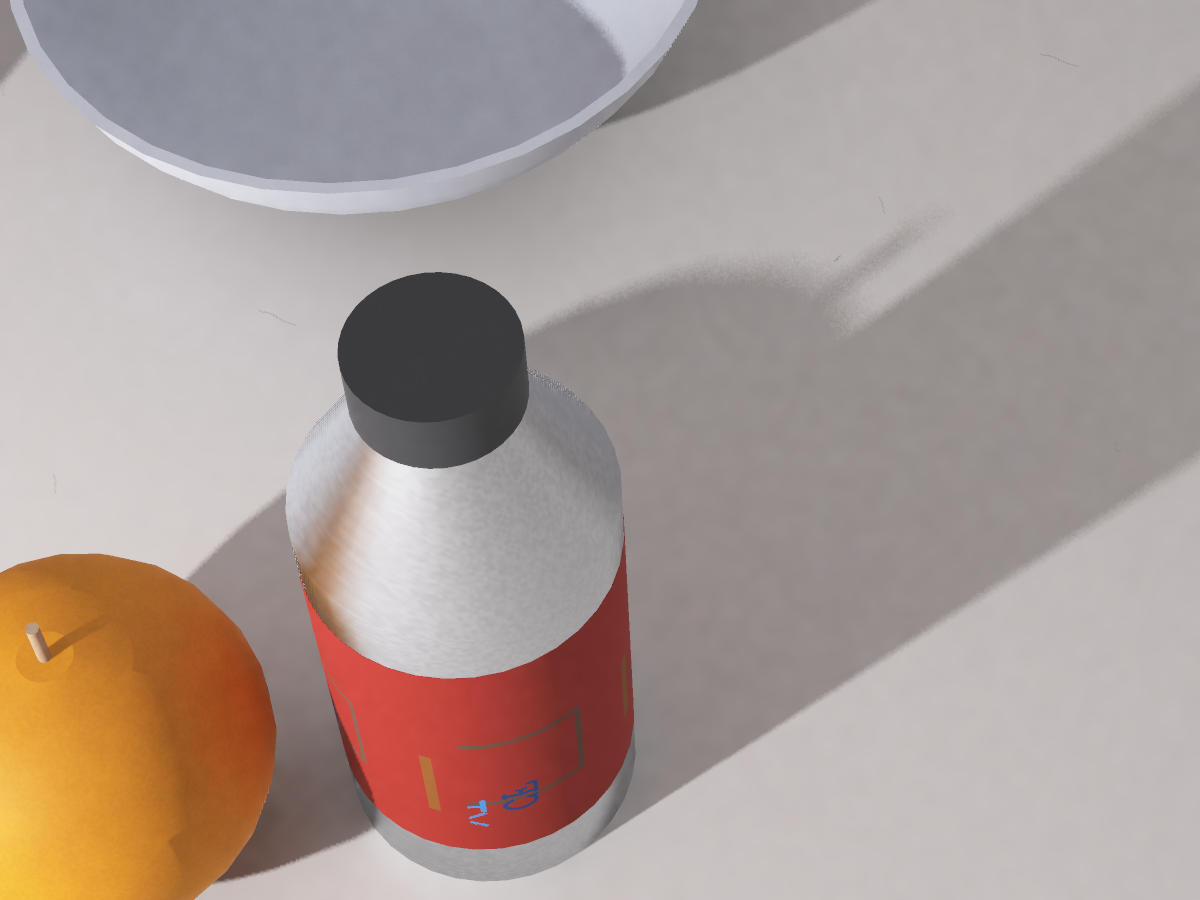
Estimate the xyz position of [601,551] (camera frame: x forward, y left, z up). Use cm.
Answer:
(42.5, 0.0, -1.7)

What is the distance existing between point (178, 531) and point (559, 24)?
16.7 centimetres

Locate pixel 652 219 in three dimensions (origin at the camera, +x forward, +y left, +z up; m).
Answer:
(0.591, -0.012, 0.055)

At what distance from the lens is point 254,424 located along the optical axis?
1.844 ft

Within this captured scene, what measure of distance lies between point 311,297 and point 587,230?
0.220 feet

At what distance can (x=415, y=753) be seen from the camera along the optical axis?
455 millimetres

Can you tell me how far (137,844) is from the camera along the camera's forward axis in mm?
450

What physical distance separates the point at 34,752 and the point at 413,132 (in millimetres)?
214

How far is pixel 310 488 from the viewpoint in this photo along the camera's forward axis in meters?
0.42

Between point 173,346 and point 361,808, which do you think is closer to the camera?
point 361,808

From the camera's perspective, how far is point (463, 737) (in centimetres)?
44.6

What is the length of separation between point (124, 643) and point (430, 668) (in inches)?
2.54

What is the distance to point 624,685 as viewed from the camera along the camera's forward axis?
0.47 m

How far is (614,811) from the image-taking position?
19.79 inches

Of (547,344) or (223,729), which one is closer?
(223,729)

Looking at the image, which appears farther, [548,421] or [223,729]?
[223,729]

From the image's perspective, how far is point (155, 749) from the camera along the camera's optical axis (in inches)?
17.68

